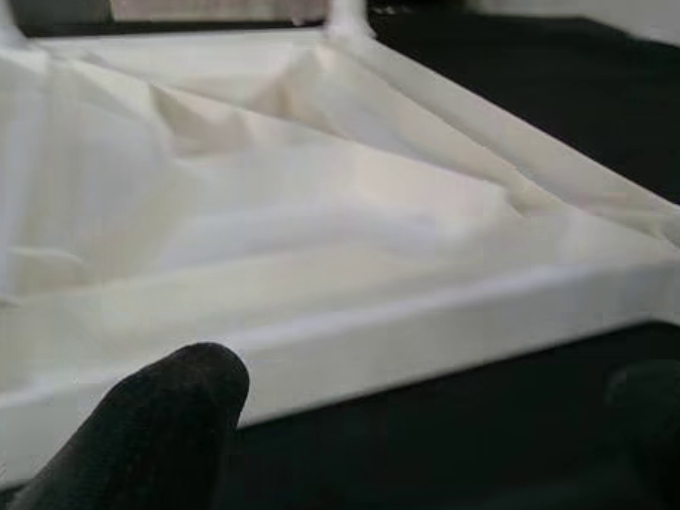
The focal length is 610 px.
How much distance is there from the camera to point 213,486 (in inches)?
3.20

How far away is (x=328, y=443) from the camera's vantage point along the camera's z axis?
19.6 cm

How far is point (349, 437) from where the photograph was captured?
0.199m

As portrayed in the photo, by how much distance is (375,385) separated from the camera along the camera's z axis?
0.702 feet

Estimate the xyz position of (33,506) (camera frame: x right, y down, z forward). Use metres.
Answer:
(-0.031, 0.025, 0.062)

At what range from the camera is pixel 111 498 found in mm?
64

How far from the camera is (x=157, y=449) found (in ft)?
0.232

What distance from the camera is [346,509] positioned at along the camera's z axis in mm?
177

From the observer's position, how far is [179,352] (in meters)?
0.092

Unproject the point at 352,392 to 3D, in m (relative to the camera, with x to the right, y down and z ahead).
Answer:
(0.005, 0.048, 0.211)

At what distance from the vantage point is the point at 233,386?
9.2 cm
